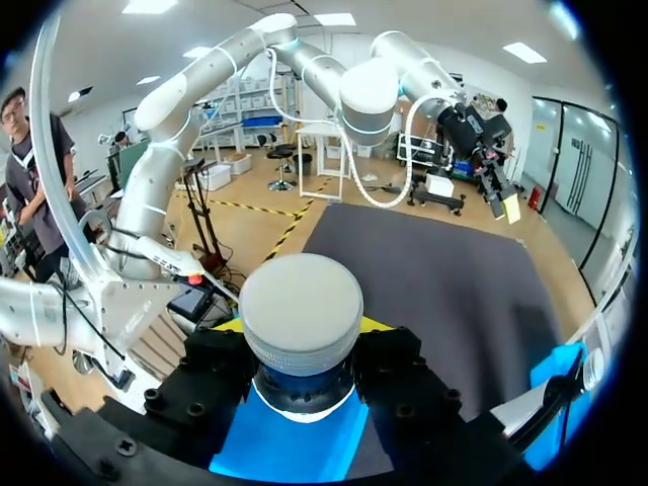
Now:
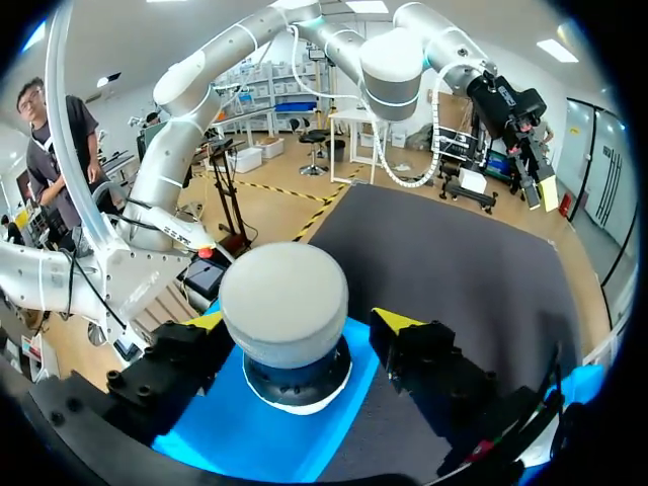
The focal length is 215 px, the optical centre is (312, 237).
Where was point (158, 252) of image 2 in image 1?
[148, 281]
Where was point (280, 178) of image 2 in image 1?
[250, 195]
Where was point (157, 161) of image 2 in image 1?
[141, 189]
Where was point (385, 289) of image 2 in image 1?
[369, 300]
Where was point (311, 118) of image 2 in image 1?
[277, 133]
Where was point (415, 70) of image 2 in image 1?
[391, 102]
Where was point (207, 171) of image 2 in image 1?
[176, 190]
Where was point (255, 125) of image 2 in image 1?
[222, 140]
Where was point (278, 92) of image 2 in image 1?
[245, 107]
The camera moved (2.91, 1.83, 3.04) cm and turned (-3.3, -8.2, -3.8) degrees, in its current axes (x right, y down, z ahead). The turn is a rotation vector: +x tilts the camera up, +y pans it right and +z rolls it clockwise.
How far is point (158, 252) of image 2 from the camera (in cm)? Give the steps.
Same point in image 1: (148, 281)
Lens distortion: too large to triangulate
Estimated depth ≈ 35.8 cm
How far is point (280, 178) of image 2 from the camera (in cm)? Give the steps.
Same point in image 1: (250, 195)
Lens distortion: small
With the camera's turn undone = (250, 195) rotated by (3.3, 8.2, 3.8) degrees = (285, 180)
Disparity in x = 285 - 280 = 5 px, too small to triangulate
Estimated depth ≈ 231.9 cm
